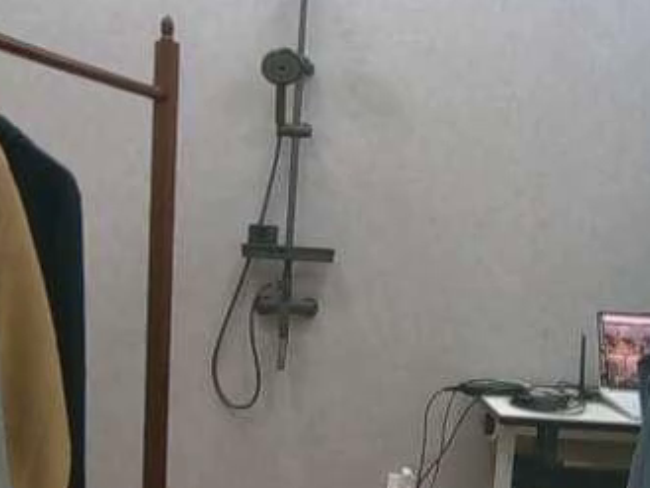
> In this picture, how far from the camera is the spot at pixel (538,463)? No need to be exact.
7 ft
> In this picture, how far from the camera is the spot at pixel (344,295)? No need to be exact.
8 ft
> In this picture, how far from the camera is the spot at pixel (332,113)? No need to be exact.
8 ft
